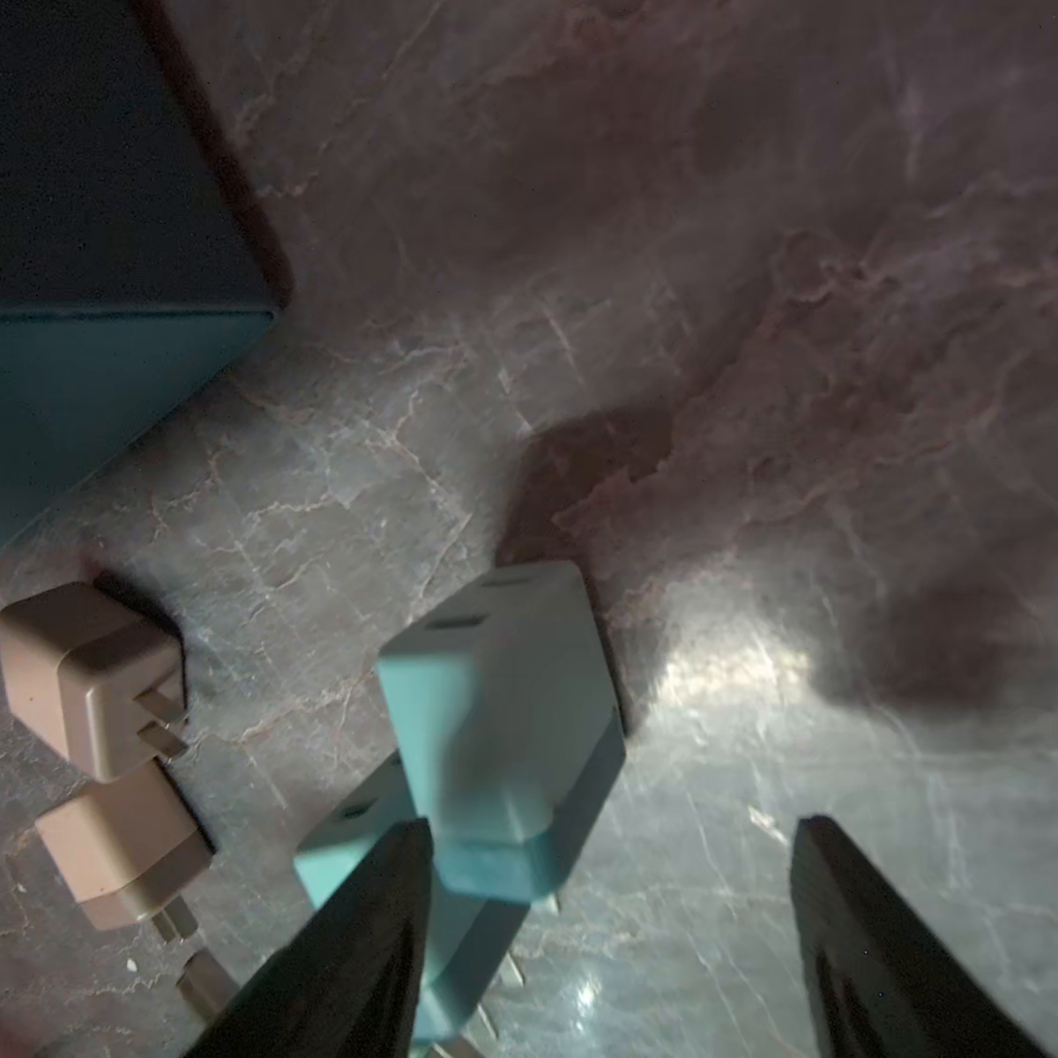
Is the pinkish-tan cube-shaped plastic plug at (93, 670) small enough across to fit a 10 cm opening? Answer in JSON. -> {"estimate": true}
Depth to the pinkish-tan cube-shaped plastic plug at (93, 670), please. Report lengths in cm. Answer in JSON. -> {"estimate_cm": 16.7}
